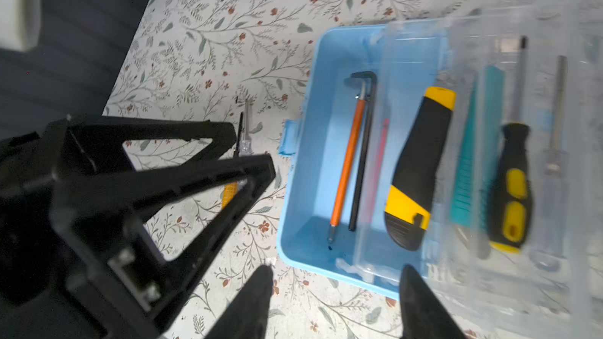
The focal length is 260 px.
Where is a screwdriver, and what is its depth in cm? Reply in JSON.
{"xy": [509, 195], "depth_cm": 16.6}
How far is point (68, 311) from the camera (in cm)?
8.3
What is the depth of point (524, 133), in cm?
18.2
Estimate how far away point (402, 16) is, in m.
0.38
